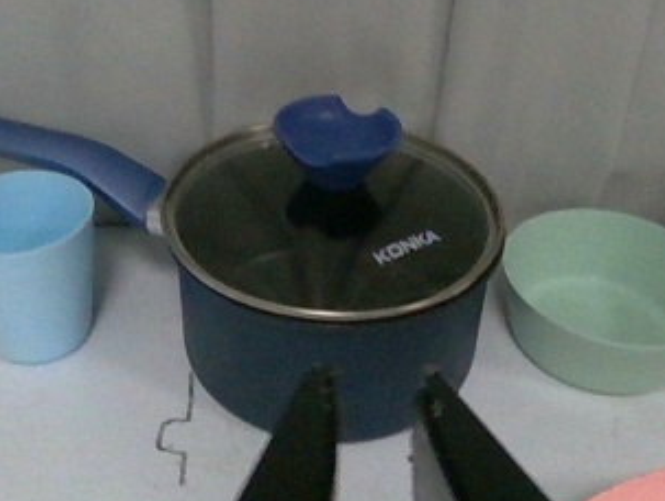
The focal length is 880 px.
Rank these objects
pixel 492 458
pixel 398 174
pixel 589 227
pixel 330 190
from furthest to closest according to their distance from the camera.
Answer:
pixel 589 227, pixel 398 174, pixel 330 190, pixel 492 458

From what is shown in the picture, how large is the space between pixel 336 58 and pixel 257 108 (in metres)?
0.05

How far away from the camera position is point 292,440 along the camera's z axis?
3.36 inches

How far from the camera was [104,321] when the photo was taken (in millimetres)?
504

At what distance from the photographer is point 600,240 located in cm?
54.2

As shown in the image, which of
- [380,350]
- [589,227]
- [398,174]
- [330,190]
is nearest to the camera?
[380,350]

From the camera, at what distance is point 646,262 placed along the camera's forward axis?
534 mm

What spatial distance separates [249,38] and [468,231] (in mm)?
153

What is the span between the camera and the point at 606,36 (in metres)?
0.47

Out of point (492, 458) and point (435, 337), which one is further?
point (435, 337)

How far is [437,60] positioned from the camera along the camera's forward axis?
18.73 inches

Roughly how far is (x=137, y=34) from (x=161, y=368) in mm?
181

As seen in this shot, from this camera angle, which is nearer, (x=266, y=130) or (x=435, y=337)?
(x=435, y=337)

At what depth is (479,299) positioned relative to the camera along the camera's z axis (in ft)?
1.41

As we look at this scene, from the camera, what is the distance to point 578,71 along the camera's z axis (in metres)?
0.48

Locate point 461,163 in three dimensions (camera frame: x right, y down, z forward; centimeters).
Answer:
(6.9, -4.7, 47.5)

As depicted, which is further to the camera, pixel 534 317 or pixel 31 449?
pixel 534 317

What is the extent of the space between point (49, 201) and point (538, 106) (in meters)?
0.28

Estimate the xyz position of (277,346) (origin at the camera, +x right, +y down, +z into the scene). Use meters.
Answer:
(-0.025, 0.042, 0.397)

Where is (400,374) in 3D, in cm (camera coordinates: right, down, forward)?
(3.1, 5.7, 41.5)

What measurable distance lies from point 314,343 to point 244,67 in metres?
0.17

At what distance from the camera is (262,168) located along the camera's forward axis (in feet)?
1.52

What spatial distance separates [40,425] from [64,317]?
5.6 centimetres
